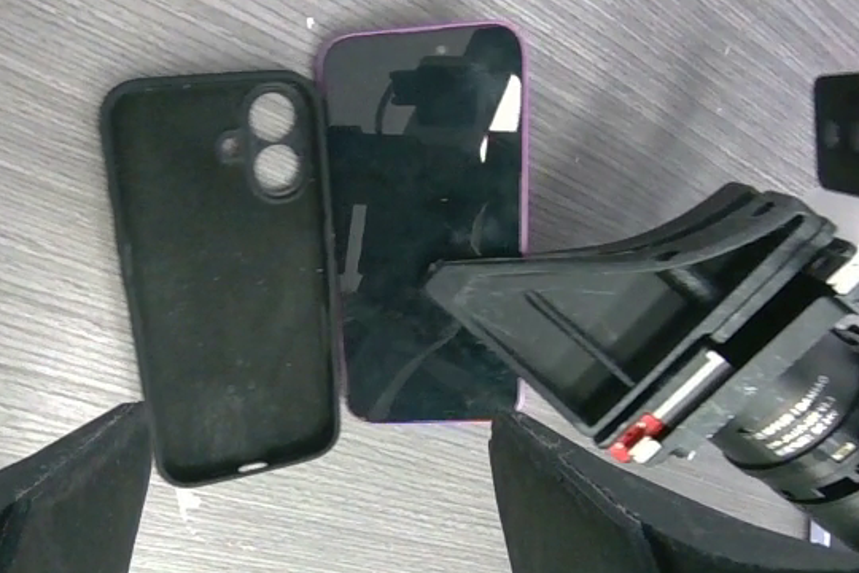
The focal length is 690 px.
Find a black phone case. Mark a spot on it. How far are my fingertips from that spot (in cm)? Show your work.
Where the fingertips would meet: at (316, 422), depth ≈ 14.9 cm
Black phone case: at (221, 272), depth ≈ 25.1 cm
Forward = object depth - fingertip depth = 25.1 - 14.9 = 10.2 cm
Right of the fingertips ≈ -3.7 cm
Down from the fingertips ≈ -4.2 cm
Straight-line distance = √(forward² + right² + down²) = √(10.2² + (-3.7)² + (-4.2)²) = 11.6 cm
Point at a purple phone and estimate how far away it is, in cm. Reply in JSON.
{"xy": [428, 225], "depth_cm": 25.9}
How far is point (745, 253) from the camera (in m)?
0.218
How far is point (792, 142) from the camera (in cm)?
33.0
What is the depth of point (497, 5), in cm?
25.8
